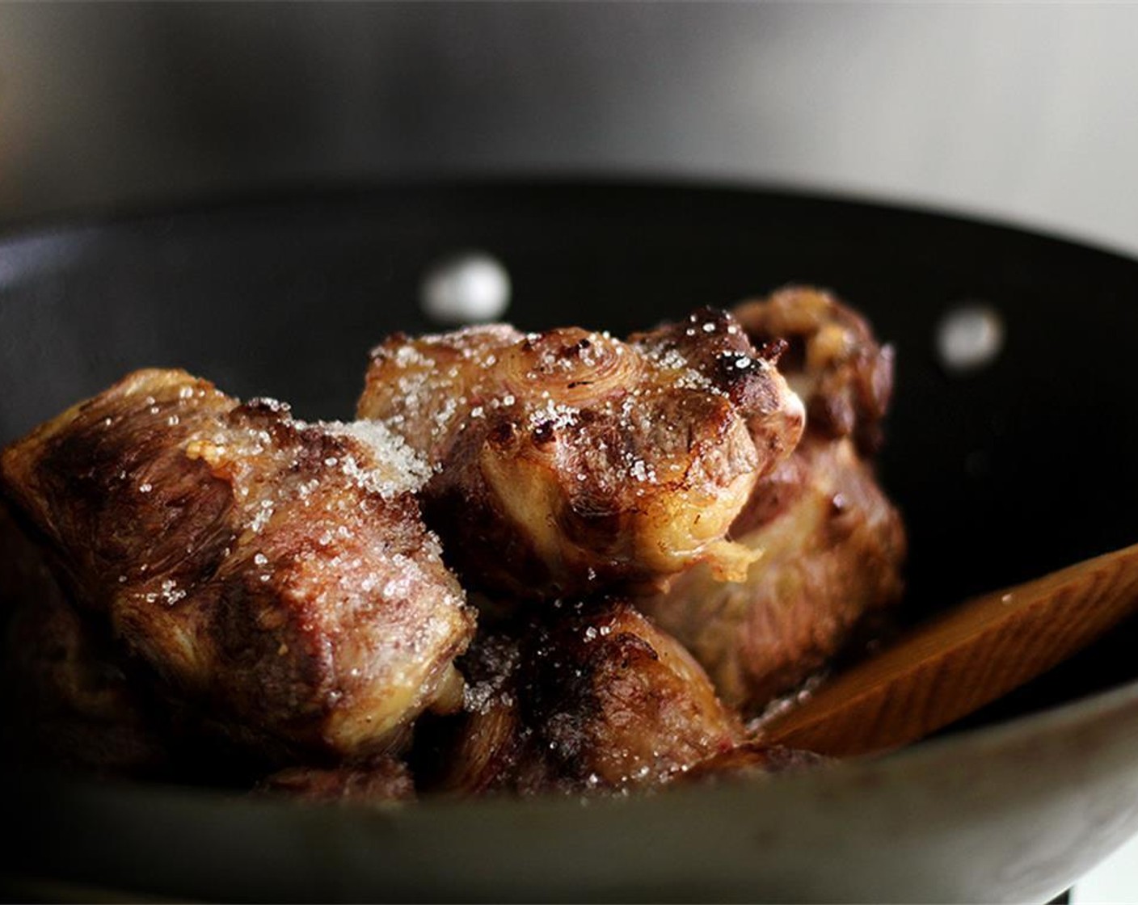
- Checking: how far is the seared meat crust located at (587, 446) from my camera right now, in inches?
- Approximately 12.6 in.
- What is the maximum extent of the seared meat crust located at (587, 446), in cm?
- Approximately 7.0 cm.
